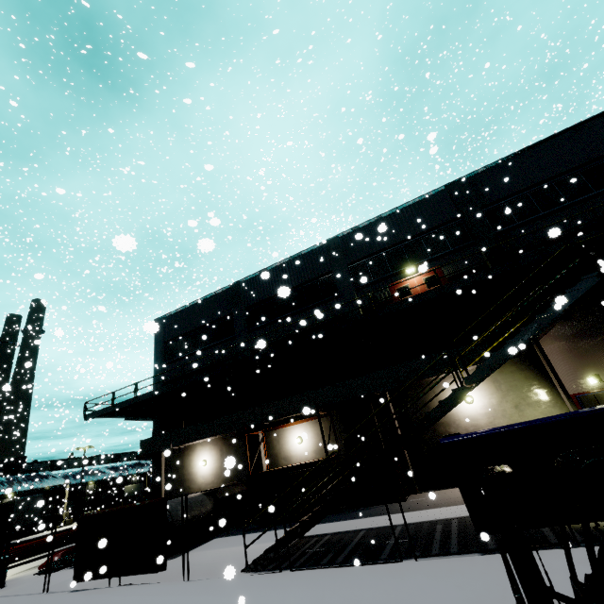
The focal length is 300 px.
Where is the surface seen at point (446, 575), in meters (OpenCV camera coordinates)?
(2.71, 5.11, 5.65)

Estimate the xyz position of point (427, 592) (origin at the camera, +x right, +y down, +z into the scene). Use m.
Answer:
(2.17, 5.03, 5.23)

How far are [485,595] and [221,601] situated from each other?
5430mm

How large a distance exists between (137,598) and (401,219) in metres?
20.0

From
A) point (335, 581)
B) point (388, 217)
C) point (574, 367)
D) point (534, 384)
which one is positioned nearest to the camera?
point (335, 581)

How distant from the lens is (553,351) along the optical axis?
12500 millimetres

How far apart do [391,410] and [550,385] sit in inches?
273

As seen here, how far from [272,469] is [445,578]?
40.3 feet

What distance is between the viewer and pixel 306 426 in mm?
17250

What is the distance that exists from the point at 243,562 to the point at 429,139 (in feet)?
41.4

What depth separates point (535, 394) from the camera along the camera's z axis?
13266mm

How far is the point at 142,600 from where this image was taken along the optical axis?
307 inches

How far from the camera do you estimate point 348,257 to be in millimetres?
19641

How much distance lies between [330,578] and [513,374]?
11.9 m

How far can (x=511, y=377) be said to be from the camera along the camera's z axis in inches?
545

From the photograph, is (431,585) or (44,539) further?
(44,539)

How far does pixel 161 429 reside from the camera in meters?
21.5

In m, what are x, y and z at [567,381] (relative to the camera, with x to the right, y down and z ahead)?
(10.82, 3.25, 12.30)

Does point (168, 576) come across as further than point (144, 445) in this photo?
No

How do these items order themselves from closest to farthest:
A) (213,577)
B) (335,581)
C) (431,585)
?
(431,585), (335,581), (213,577)

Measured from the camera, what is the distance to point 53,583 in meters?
12.3

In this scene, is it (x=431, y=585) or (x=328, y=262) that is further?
(x=328, y=262)

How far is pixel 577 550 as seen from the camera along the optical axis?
5.48 meters
